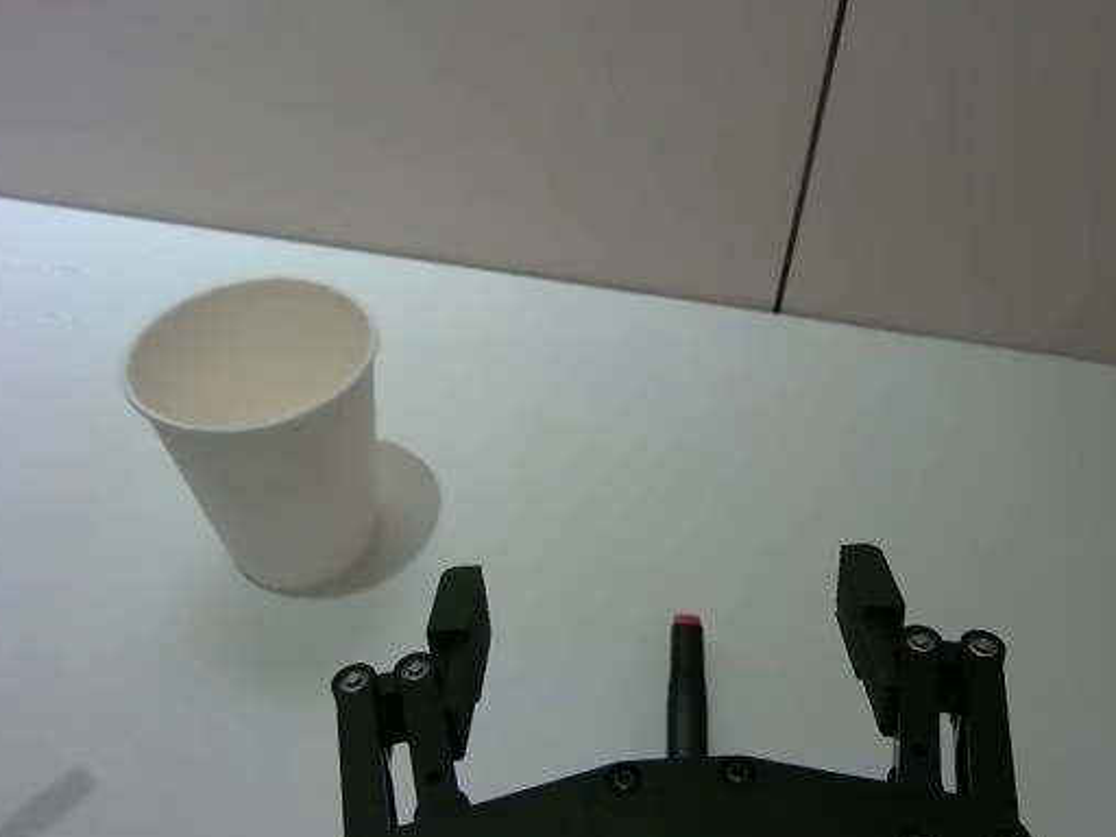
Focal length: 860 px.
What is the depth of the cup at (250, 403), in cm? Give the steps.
Physical size ~ 12.4 cm
Edges: (250, 282), (250, 578)
Size in pixels = 578 - 282 = 296 px
Distance = focal length * physical size / size in pixels = 860 * 12.4 / 296 = 36.0 cm
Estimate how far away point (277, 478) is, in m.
0.314
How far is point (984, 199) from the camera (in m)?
0.475
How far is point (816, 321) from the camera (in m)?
0.545
